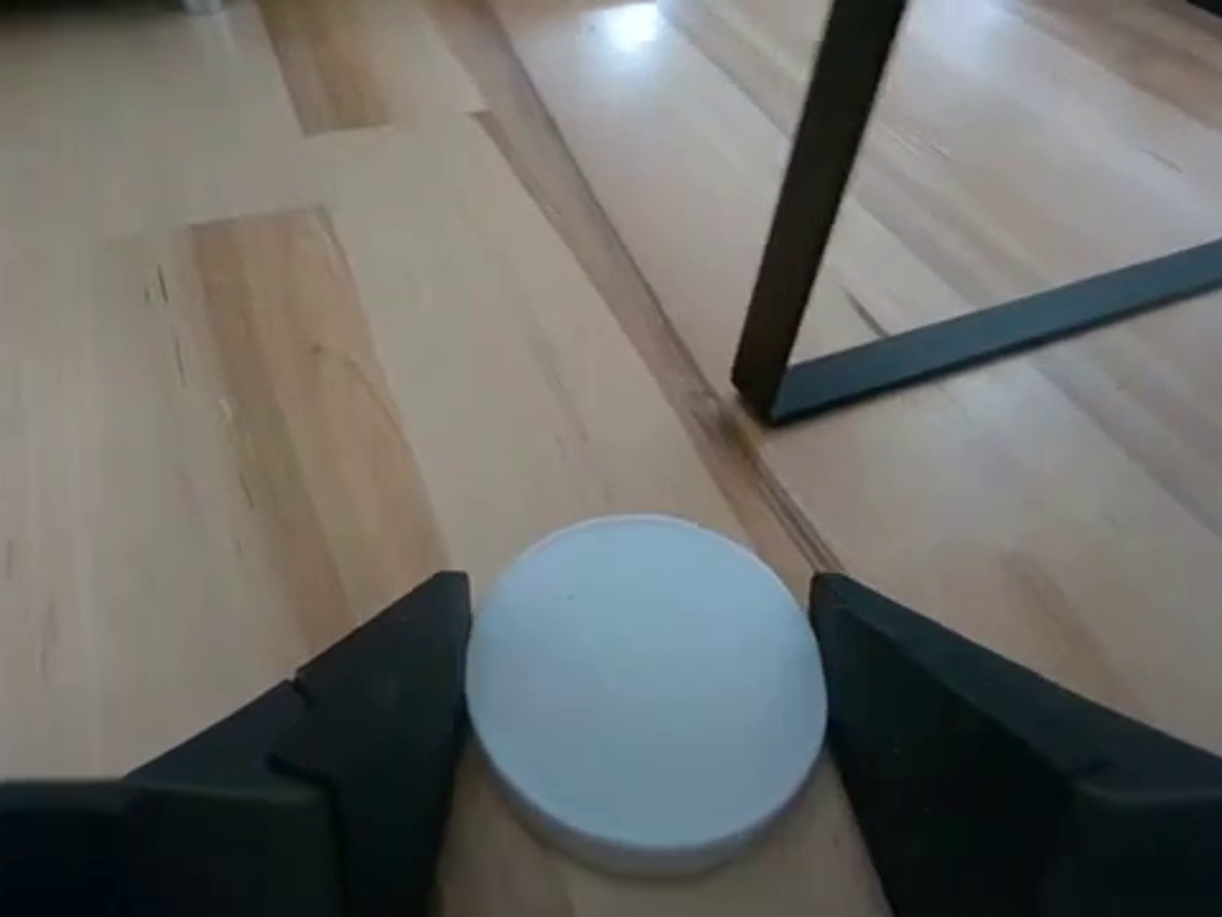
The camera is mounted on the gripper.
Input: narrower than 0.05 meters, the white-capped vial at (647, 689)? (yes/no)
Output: Yes.
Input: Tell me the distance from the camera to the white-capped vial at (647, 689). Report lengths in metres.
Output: It's roughly 0.086 meters from the lens.
